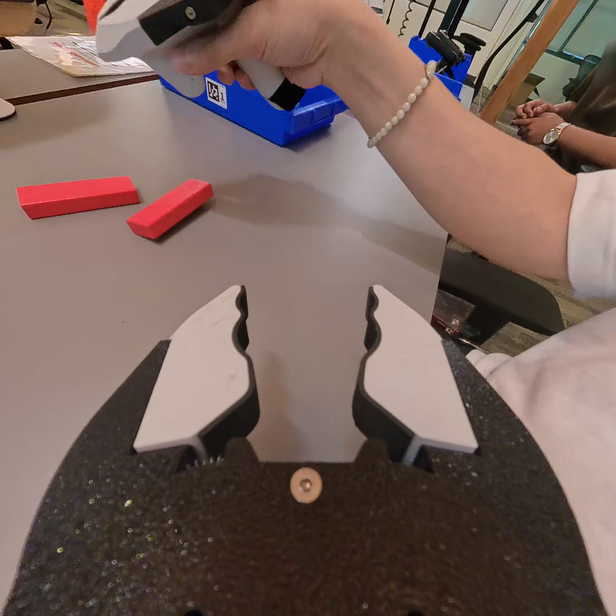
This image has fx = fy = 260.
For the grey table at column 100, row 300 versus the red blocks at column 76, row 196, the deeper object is the red blocks.
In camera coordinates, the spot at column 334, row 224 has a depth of thirteen inches.
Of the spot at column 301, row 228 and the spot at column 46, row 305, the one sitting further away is the spot at column 301, row 228.
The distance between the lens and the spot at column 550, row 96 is one hundred seventy-four inches.
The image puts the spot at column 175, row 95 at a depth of eighteen inches.
